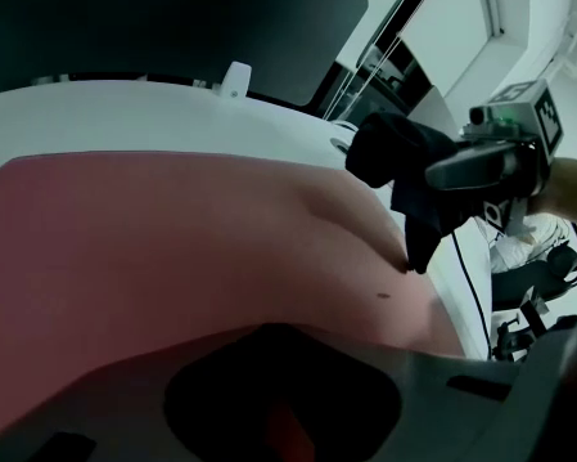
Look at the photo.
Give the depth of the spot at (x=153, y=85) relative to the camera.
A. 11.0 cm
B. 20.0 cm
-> B
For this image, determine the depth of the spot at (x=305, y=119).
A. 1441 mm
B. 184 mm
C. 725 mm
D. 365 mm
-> D
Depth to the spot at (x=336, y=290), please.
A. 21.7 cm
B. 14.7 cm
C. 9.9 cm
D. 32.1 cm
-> B
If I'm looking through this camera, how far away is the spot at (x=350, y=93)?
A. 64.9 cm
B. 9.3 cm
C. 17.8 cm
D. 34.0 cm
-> A
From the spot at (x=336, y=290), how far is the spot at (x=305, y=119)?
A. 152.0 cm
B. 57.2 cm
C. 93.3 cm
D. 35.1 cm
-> D
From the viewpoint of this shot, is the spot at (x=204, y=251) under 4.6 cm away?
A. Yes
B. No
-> B
